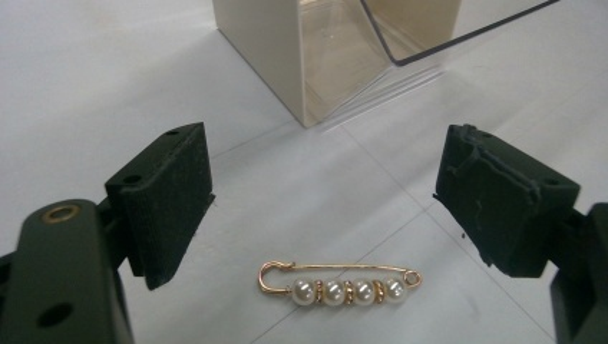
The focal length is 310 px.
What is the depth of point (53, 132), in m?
0.180
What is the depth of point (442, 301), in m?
0.145
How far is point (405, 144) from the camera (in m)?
0.200
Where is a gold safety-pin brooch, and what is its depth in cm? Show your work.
Pixel: (362, 291)
Edges: (258, 282), (416, 287)
Apparent size = sqrt((416 - 258)^2 + (287 - 282)^2) = 158 px
Physical size: about 7.4 cm
Depth = focal length * physical size / apparent size = 310 * 7.4 / 158 = 14.5 cm
